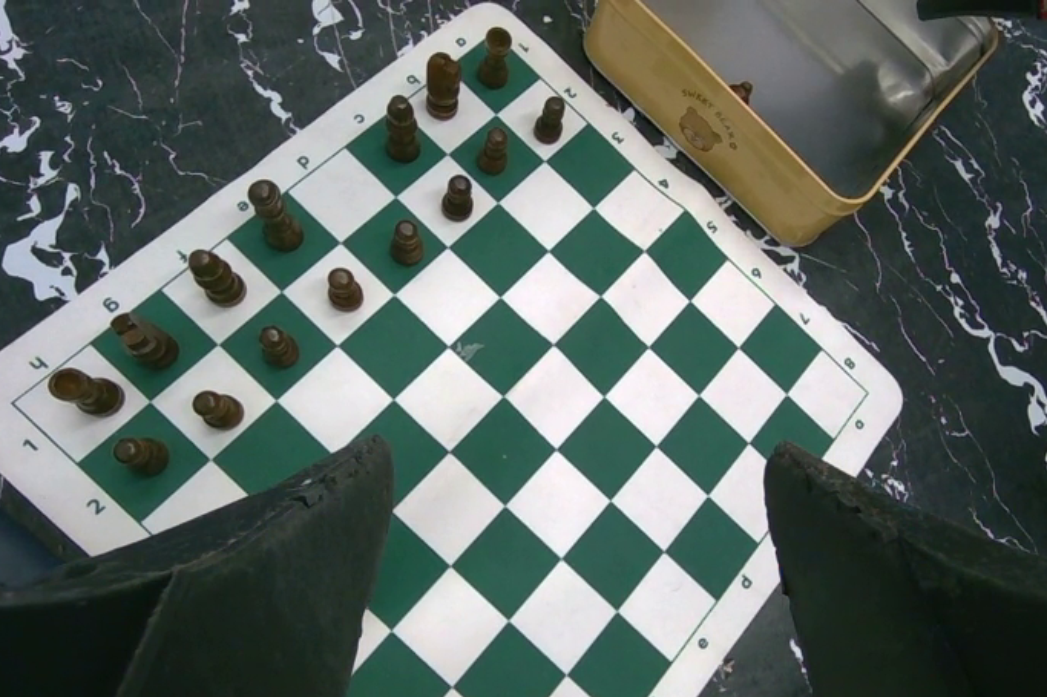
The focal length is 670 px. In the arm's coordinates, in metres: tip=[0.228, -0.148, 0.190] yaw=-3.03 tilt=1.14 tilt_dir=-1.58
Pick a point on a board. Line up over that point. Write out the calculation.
Board: at (583, 366)
Spot straight below the gripper: (490, 498)
Gap right in the picture ≈ 0.046 m
Gap up in the picture ≈ 0.067 m
Picture right, in the arm's axes = (cos(yaw), sin(yaw)) = (cos(-3.03), sin(-3.03)) = (-0.994, -0.111)
Picture up, in the arm's axes = (-sin(yaw), cos(yaw)) = (0.111, -0.994)
Move = gap right × picture right + gap up × picture up = 0.046 × (-0.994, -0.111) + 0.067 × (0.111, -0.994) = (-0.038, -0.072) m
Target = tip + move = (0.228, -0.148) + (-0.038, -0.072) = (0.190, -0.220) m
Length of the move = √((-0.038)² + (-0.072)²) = 0.081 m
Lined up before moving (within 0.02 m)? 0.081 ≥ 0.02, so no
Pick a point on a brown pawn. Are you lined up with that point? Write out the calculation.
Brown pawn: at (95, 394)
Spot straight below the gripper: (490, 498)
Gap right in the picture ≈ -0.165 m
Gap up in the picture ≈ 0.040 m
Picture right, in the arm's axes = (cos(yaw), sin(yaw)) = (cos(-3.03), sin(-3.03)) = (-0.994, -0.111)
Picture up, in the arm's axes = (-sin(yaw), cos(yaw)) = (0.111, -0.994)
Move = gap right × picture right + gap up × picture up = -0.165 × (-0.994, -0.111) + 0.040 × (0.111, -0.994) = (0.168, -0.021) m
Target = tip + move = (0.228, -0.148) + (0.168, -0.021) = (0.396, -0.169) m
Length of the move = √(0.168² + (-0.021)²) = 0.169 m
Lined up (within 0.02 m)? 0.169 ≥ 0.02, so no
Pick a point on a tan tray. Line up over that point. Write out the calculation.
Tan tray: at (854, 69)
Spot straight below the gripper: (490, 498)
Gap right in the picture ≈ 0.225 m
Gap up in the picture ≈ 0.277 m
Picture right, in the arm's axes = (cos(yaw), sin(yaw)) = (cos(-3.03), sin(-3.03)) = (-0.994, -0.111)
Picture up, in the arm's axes = (-sin(yaw), cos(yaw)) = (0.111, -0.994)
Move = gap right × picture right + gap up × picture up = 0.225 × (-0.994, -0.111) + 0.277 × (0.111, -0.994) = (-0.193, -0.300) m
Target = tip + move = (0.228, -0.148) + (-0.193, -0.300) = (0.035, -0.448) m
Length of the move = √((-0.193)² + (-0.300)²) = 0.357 m
Lined up before moving (within 0.02 m)? 0.357 ≥ 0.02, so no
